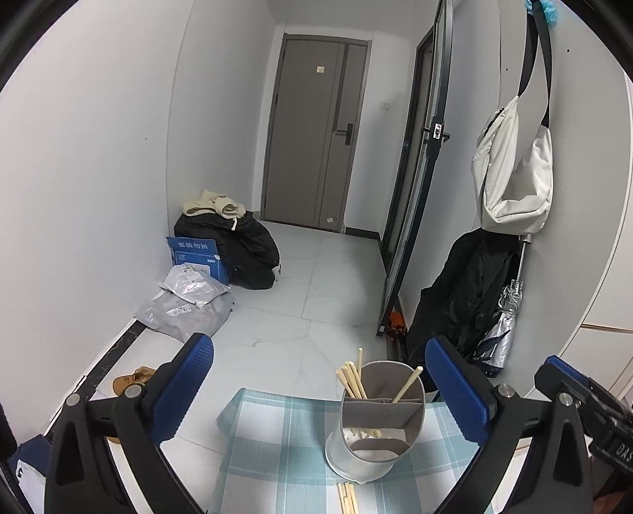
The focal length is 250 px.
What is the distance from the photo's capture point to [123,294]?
833 millimetres

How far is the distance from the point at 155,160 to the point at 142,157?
0.314ft

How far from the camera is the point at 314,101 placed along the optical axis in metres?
2.061

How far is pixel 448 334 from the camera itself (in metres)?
0.501

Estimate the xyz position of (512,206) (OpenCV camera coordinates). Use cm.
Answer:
(37.6, -10.2, 37.2)

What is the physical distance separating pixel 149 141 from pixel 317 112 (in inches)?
67.10

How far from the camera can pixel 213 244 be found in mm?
1141

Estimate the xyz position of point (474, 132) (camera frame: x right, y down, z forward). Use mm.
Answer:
(568, -458, 698)

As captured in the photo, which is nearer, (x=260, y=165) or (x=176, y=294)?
(x=176, y=294)

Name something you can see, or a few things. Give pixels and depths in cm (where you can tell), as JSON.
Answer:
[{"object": "black bag", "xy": [240, 246], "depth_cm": 124.5}, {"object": "metal utensil holder", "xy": [375, 422], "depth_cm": 28.1}, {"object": "blue checked tablecloth", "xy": [277, 451], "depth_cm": 30.3}, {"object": "white bag", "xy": [511, 172]}, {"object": "blue box", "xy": [195, 254], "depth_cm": 117.6}, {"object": "tiled floor", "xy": [318, 283], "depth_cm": 162.4}]

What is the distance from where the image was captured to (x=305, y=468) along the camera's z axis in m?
0.281

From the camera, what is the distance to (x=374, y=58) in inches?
70.37

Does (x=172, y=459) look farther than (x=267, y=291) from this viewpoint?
No

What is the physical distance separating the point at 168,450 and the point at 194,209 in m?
1.117

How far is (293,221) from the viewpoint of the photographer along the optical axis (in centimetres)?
259.7

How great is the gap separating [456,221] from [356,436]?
829 millimetres

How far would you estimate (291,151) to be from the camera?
229.6 centimetres

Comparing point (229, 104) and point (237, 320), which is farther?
point (229, 104)
